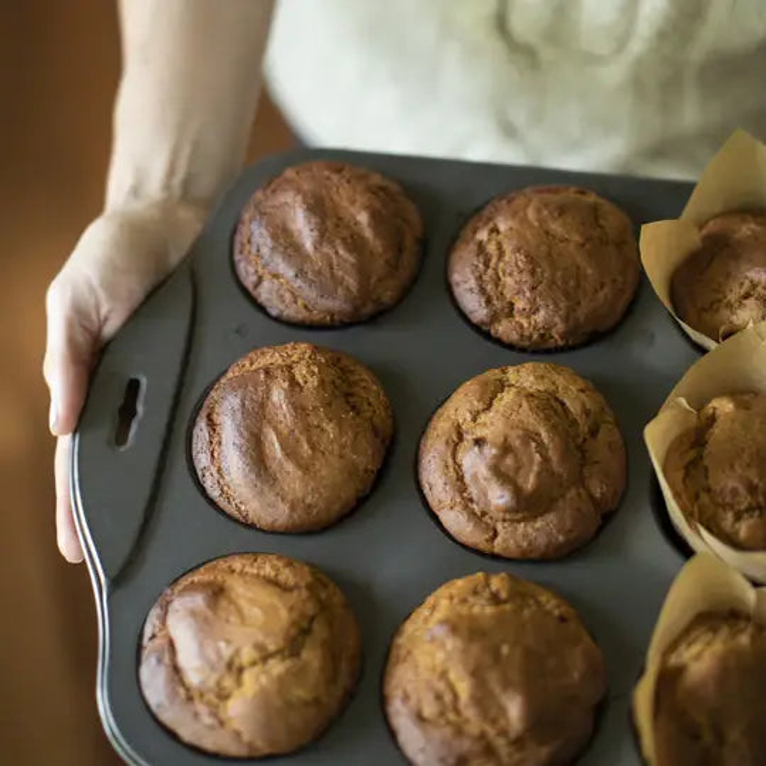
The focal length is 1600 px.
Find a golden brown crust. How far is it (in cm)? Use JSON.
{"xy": [250, 656], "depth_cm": 52.5}
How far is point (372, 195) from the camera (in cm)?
61.7
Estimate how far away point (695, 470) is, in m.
0.560
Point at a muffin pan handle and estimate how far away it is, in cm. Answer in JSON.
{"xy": [145, 434], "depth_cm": 58.2}
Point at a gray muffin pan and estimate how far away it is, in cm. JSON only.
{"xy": [395, 515], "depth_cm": 56.5}
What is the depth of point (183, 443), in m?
0.583
